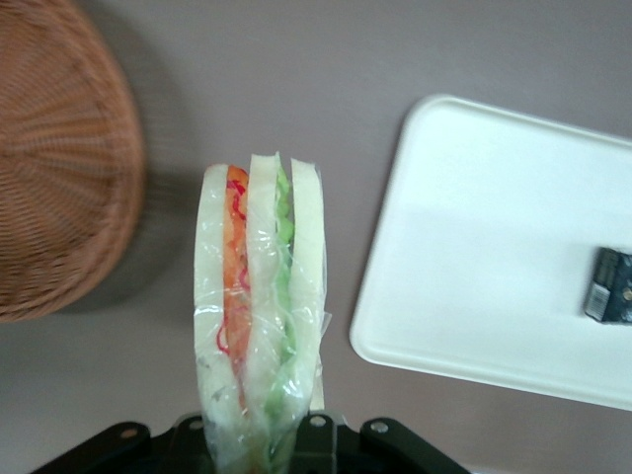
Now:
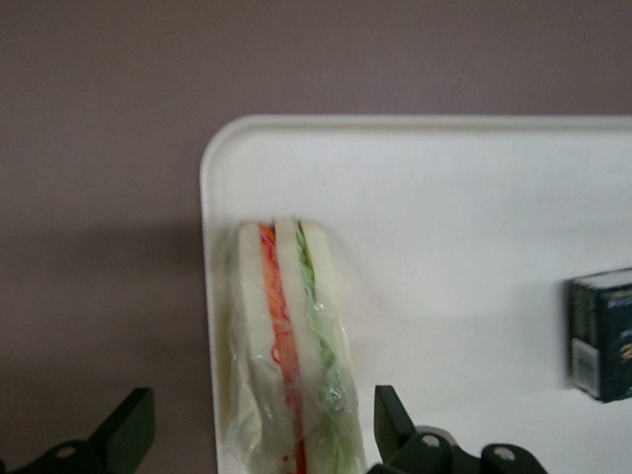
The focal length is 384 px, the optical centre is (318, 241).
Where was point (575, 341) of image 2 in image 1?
[595, 284]
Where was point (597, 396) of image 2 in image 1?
[600, 320]
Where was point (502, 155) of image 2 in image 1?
[588, 157]
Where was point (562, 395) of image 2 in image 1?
[576, 318]
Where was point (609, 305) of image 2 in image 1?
[627, 264]
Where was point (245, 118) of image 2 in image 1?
[439, 94]
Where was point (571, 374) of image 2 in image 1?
[585, 306]
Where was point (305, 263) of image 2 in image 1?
moved
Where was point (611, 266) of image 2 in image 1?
out of view
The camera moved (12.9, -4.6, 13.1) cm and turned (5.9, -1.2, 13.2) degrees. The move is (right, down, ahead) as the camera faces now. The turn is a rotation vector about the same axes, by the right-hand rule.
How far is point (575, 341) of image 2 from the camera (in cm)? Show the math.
Match in image 1: (595, 284)
Lens distortion: small
Without the rotation = (595, 284) rotated by (-5.9, 1.2, -13.2) degrees = (617, 258)
Shift in y = 258 - 341 = -83 px
Pixels from centre = 258 - 241 = 17 px
Depth = (focal length * move down - pixels from centre * move ahead) / shift = (384 * (-4.6) - 17 * 13.1) / (-83) = (-1766.4 - 222.7) / (-83) = -1989.1 / (-83) = 24.0 cm
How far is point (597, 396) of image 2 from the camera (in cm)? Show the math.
Match in image 1: (600, 320)
Lens distortion: small
Without the rotation = (600, 320) rotated by (-5.9, 1.2, -13.2) degrees = (633, 293)
Shift in y = 293 - 396 = -103 px
Pixels from centre = 293 - 241 = 52 px
Depth = (focal length * move down - pixels from centre * move ahead) / shift = (384 * (-4.6) - 52 * 13.1) / (-103) = (-1766.4 - 681.2) / (-103) = -2447.6 / (-103) = 23.8 cm
